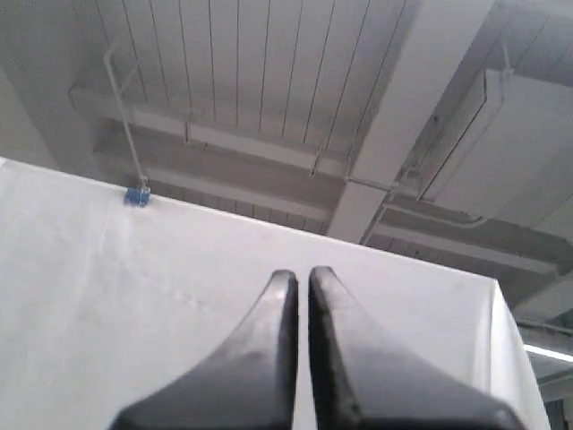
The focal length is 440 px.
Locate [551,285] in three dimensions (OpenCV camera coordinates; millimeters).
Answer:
(1248, 413, 2097)

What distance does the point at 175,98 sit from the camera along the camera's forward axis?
1.71 metres

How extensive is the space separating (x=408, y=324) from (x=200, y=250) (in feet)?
1.12

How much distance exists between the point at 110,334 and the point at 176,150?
5.422 ft

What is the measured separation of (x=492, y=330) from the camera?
2.159ft

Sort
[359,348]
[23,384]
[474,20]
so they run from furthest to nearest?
[474,20] > [23,384] > [359,348]

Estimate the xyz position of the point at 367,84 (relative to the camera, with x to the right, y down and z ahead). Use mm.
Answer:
(263, -363, 1426)

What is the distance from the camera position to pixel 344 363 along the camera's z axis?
0.07 metres

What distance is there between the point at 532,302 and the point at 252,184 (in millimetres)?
1533

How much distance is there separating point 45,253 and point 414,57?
35.05 inches

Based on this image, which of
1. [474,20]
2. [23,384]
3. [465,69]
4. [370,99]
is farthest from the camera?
[370,99]

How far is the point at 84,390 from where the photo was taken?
64.3cm

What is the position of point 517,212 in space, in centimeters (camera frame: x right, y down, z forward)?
(83.7, 5.5, 160.5)

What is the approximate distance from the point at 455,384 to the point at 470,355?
68.6cm

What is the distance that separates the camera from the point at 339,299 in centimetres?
9.5

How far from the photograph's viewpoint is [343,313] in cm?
8.9

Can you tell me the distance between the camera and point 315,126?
1.67 m

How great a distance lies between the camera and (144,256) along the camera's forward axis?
68.7 centimetres

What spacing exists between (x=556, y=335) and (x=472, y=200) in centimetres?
120.6

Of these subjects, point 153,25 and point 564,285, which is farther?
point 564,285

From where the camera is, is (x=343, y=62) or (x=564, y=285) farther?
(x=564, y=285)

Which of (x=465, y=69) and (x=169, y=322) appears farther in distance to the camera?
(x=465, y=69)

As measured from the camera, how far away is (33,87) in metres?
1.68
